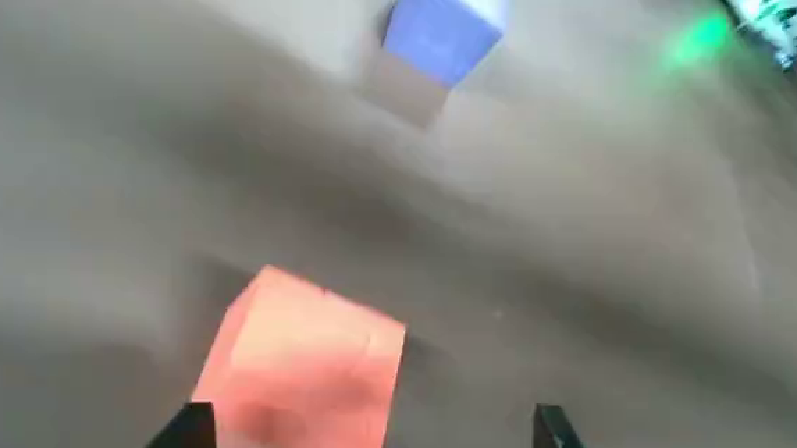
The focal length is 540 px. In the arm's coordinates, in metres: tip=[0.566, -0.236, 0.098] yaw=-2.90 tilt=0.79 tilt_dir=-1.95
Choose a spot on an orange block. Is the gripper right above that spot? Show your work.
Orange block: at (306, 369)
Spot straight below the gripper: (325, 431)
Offset right in the image ≈ -0.009 m
Offset up in the image ≈ 0.021 m
Image right, in the arm's axes = (cos(yaw), sin(yaw)) = (cos(-2.90), sin(-2.90)) = (-0.971, -0.239)
Image up, in the arm's axes = (-sin(yaw), cos(yaw)) = (0.239, -0.971)
Move = offset right × image right + offset up × image up = -0.009 × (-0.971, -0.239) + 0.021 × (0.239, -0.971) = (0.014, -0.018) m
Goal = tip + move = (0.566, -0.236) + (0.014, -0.018) = (0.580, -0.254) m
Length of the move = √(0.014² + (-0.018)²) = 0.023 m
Lined up (within 0.02 m)? 0.023 ≥ 0.02, so no
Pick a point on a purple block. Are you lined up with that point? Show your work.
Purple block: at (447, 11)
Spot straight below the gripper: (325, 431)
Offset right in the image ≈ 0.060 m
Offset up in the image ≈ 0.253 m
Image right, in the arm's axes = (cos(yaw), sin(yaw)) = (cos(-2.90), sin(-2.90)) = (-0.971, -0.239)
Image up, in the arm's axes = (-sin(yaw), cos(yaw)) = (0.239, -0.971)
Move = offset right × image right + offset up × image up = 0.060 × (-0.971, -0.239) + 0.253 × (0.239, -0.971) = (0.002, -0.260) m
Goal = tip + move = (0.566, -0.236) + (0.002, -0.260) = (0.568, -0.496) m
Length of the move = √(0.002² + (-0.260)²) = 0.260 m
Lined up (within 0.02 m)? 0.260 ≥ 0.02, so no
